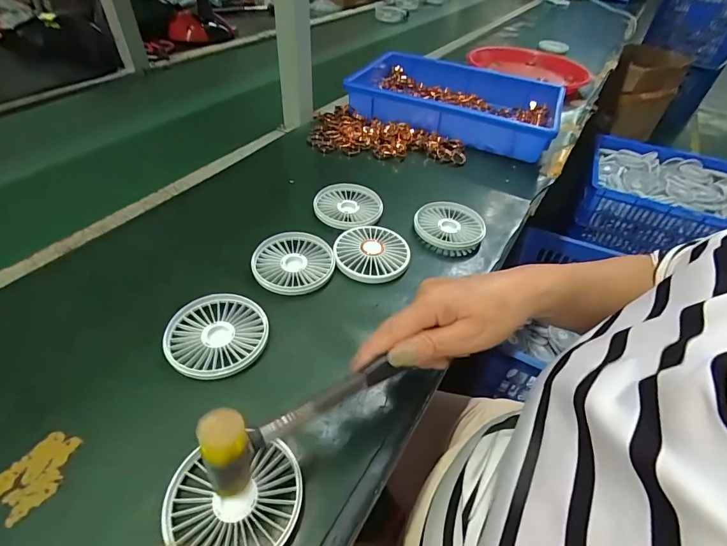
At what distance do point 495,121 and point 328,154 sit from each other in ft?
0.882

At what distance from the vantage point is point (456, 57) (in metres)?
1.154

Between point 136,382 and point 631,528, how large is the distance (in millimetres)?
346

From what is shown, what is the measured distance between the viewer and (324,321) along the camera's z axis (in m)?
0.379

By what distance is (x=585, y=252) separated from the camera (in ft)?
3.486

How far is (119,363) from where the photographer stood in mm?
341

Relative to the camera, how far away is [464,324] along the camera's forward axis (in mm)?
272

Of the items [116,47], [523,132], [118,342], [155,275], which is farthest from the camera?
[116,47]

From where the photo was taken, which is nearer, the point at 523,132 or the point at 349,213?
the point at 349,213

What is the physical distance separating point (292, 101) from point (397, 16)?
906 millimetres

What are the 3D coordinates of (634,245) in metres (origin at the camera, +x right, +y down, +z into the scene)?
(0.930, -0.095, 1.327)

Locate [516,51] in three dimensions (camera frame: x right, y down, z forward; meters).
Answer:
(0.427, -0.615, 1.075)

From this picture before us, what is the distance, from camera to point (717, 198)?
1.321 m

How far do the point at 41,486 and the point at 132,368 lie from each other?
0.097 m

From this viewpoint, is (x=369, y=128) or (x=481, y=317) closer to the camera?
(x=481, y=317)

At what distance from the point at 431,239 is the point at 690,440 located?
1.091ft

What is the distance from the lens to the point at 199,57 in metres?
0.810

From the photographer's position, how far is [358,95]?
65.7 cm

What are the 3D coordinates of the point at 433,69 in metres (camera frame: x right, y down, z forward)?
(0.140, -0.406, 0.772)

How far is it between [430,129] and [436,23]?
1114 mm

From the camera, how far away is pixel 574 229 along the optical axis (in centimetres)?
138.0

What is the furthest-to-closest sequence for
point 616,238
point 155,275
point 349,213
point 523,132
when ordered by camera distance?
point 616,238 > point 523,132 > point 349,213 > point 155,275
